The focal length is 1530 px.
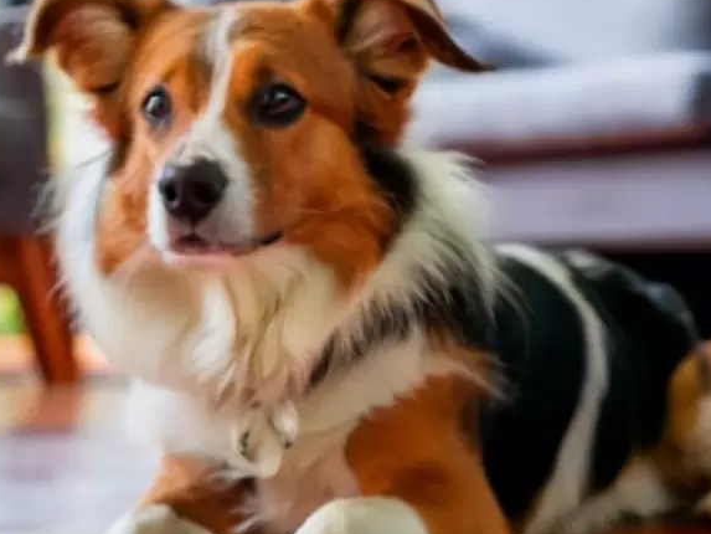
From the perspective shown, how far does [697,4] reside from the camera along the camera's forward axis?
13.7 feet

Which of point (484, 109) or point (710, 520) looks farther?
point (484, 109)

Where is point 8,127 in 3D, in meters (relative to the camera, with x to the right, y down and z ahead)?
(-0.93, -0.38, 4.07)

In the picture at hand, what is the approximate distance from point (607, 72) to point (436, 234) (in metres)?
2.18

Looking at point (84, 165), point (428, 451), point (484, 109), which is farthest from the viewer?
point (484, 109)

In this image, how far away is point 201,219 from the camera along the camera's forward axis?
5.14 ft

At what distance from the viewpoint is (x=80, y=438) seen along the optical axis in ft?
9.84

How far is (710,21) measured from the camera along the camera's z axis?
4.19 metres

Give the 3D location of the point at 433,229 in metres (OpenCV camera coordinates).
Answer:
(0.09, -0.04, 1.75)

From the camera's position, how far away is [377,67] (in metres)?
1.76

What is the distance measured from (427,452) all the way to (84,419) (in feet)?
6.48

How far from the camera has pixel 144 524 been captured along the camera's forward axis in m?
1.51

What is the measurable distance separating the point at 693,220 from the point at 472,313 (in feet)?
7.16

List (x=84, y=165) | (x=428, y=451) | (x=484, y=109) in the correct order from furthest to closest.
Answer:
(x=484, y=109) → (x=84, y=165) → (x=428, y=451)

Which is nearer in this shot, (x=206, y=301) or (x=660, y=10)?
(x=206, y=301)

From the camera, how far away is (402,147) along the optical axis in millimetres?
1795

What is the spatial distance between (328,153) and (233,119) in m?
0.11

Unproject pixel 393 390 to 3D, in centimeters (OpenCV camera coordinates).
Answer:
(4, 13, 161)

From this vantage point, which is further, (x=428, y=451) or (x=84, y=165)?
(x=84, y=165)

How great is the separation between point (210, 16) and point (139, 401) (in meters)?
0.46

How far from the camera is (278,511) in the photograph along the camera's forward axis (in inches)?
64.0

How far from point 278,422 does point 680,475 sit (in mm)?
849

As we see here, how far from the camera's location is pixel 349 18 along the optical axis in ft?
5.79
